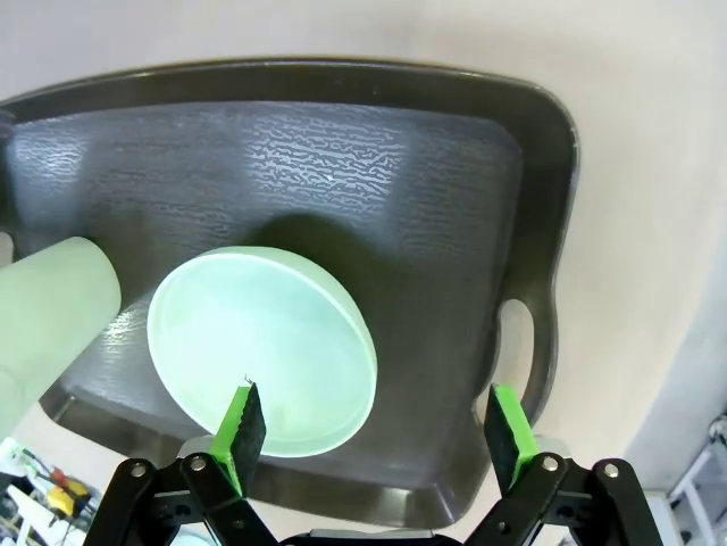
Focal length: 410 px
Q: Please compare the point at (495, 381) and the point at (536, 46) and say which is nearer to the camera. Format: JSON
A: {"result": "point at (536, 46)"}
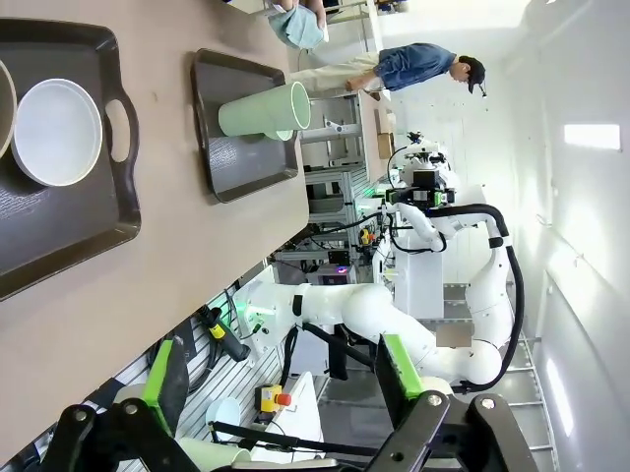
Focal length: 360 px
Q: Please compare the red emergency-stop button near (279, 398) and the point at (602, 342) and say which is nearer to the camera. Format: JSON
A: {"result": "red emergency-stop button near (279, 398)"}
